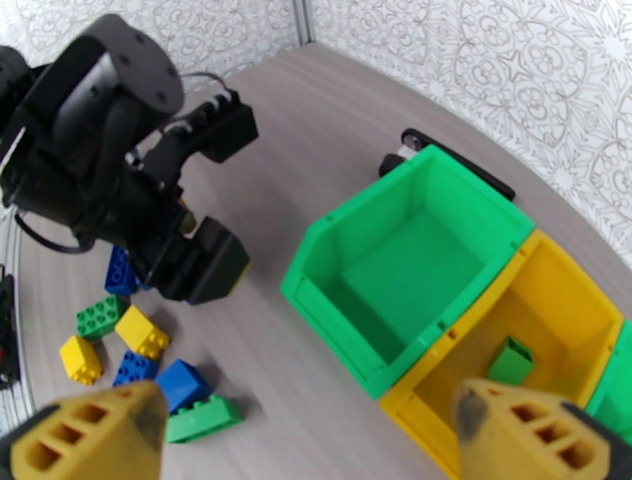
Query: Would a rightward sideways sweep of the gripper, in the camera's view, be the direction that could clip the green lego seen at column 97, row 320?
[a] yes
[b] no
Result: [b]
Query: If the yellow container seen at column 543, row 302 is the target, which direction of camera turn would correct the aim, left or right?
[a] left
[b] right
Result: [b]
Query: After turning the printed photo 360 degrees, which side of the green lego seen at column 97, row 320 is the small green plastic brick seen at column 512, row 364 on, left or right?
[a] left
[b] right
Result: [b]
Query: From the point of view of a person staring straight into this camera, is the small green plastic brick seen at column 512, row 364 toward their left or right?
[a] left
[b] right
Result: [a]
